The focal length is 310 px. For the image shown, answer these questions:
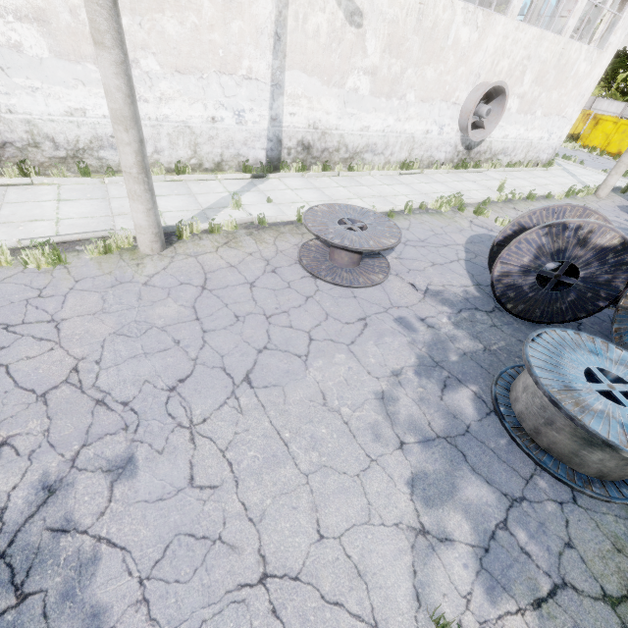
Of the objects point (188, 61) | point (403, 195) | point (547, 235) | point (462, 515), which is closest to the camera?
point (462, 515)

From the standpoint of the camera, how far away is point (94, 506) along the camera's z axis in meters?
2.94

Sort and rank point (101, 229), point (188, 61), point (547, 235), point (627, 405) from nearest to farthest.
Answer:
point (627, 405) → point (547, 235) → point (101, 229) → point (188, 61)

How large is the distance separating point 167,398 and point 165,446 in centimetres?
63

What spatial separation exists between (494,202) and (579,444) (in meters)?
10.9

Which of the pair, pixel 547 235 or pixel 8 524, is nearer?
pixel 8 524

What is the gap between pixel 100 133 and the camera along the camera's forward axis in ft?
26.9

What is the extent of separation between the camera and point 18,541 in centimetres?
268

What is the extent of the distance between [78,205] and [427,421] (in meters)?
8.53

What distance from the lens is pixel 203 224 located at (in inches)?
281

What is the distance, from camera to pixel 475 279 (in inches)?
287

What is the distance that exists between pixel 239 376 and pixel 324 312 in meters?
1.97

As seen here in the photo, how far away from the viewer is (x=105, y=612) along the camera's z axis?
8.00ft

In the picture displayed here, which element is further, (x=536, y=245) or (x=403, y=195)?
(x=403, y=195)

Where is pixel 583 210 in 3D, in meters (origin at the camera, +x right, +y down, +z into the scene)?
(4.82, -1.85, 5.62)

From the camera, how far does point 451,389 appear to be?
15.3 feet

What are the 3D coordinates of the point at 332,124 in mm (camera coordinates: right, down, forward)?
(640, -6699, 11078)

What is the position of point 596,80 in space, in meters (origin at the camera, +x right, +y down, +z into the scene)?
(14.95, -12.35, 16.64)

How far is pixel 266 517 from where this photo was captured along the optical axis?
3.08m

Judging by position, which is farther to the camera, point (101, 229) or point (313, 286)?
point (101, 229)

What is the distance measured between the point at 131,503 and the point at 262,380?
6.20 feet

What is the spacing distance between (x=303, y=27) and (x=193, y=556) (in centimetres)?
1200

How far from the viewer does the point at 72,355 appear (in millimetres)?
4152
